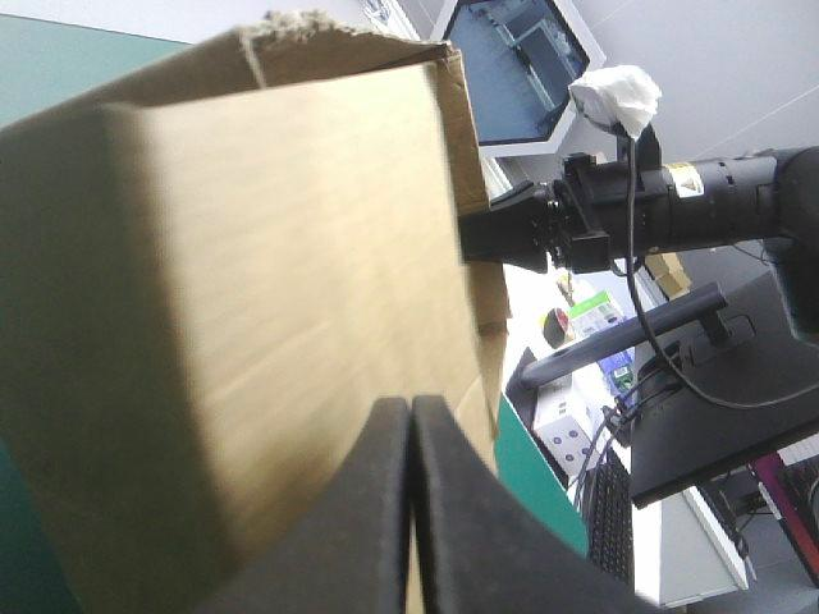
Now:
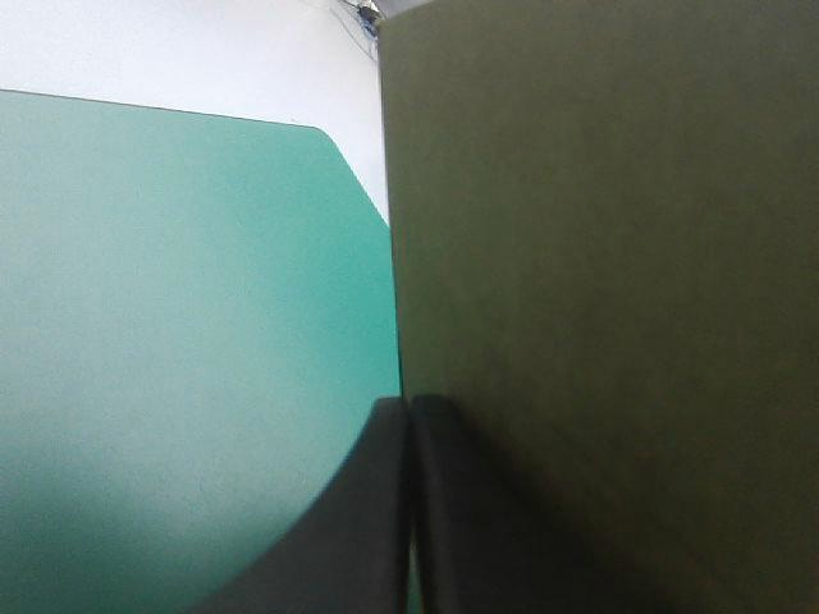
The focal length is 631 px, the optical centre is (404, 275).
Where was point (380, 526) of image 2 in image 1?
on the gripper
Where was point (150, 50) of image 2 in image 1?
out of view
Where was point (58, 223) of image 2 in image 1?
out of view
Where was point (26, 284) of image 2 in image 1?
out of view
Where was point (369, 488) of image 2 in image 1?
on the gripper
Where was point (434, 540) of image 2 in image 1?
on the gripper
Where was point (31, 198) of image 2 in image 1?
out of view
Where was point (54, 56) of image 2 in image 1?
out of view
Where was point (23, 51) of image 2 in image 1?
out of view
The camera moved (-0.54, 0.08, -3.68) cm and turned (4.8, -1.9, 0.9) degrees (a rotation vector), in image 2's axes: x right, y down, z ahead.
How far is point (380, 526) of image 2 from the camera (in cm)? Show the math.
In image 1: it moves with the camera, so can't triangulate
Estimated depth ≈ 7.5 cm
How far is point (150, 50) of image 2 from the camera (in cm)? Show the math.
In image 1: out of view, so can't triangulate
Estimated depth ≈ 65.6 cm
